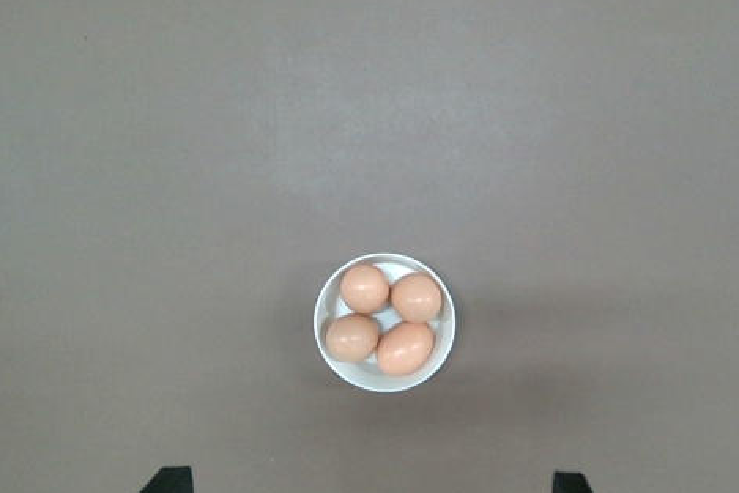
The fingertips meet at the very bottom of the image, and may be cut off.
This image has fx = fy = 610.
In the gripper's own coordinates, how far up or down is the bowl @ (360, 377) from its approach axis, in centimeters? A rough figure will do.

8 down

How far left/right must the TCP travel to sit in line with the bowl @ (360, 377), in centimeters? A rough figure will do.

4 to the left

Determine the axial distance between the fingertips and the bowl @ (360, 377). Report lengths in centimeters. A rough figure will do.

36

